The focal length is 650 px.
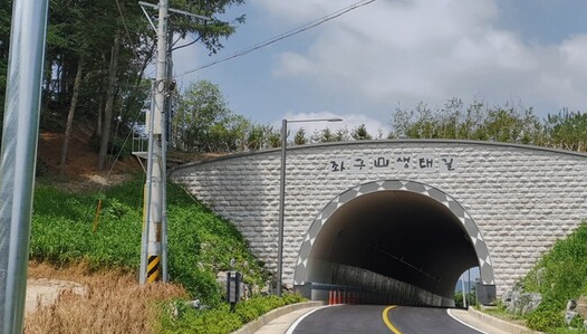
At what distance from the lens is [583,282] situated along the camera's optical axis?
17.1 m

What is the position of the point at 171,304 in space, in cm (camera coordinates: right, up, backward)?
(-258, -296, -1454)

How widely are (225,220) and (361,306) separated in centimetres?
702

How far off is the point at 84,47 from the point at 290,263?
12666 mm

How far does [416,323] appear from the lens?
58.8ft

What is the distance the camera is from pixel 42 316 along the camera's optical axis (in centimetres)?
825

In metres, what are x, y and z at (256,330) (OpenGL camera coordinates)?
(-0.83, -3.78, -15.38)

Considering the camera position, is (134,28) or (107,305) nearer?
(107,305)

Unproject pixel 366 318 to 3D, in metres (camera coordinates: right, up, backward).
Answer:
(2.16, -4.45, -18.96)

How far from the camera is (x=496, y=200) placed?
24.5 meters

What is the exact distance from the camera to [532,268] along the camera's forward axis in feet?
76.8

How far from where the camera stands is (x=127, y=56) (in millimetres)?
36718

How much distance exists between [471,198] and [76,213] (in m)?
14.9

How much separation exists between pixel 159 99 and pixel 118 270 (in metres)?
5.46

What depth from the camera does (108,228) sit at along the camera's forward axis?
967 inches

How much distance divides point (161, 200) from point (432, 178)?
12.2 meters

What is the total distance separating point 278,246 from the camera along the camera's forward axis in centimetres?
2580

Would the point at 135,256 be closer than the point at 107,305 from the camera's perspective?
No

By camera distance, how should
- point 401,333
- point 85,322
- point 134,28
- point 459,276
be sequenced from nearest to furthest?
1. point 85,322
2. point 401,333
3. point 134,28
4. point 459,276

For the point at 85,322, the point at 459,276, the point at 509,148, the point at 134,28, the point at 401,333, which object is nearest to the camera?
the point at 85,322

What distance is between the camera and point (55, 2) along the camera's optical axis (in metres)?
29.8

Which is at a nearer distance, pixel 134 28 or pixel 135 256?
pixel 135 256

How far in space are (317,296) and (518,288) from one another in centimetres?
852
